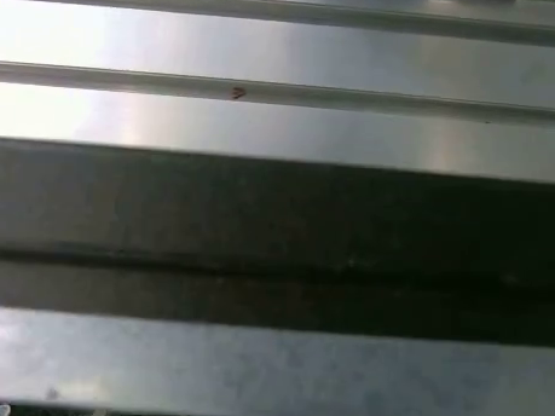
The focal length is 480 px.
> Report the depth value at the point at (246, 16).
about 22.6 cm
> Tell me the distance between the point at (246, 16) and the point at (310, 63).
about 3.8 cm
> camera to the point at (323, 24) distance pls
about 22.5 cm
> What's the straight distance from the point at (382, 107) over to the point at (1, 64)?
about 17.3 cm
> how far between the point at (323, 24) and the point at (125, 113)
about 9.9 cm
> Estimate depth: the point at (1, 64).
about 21.2 cm
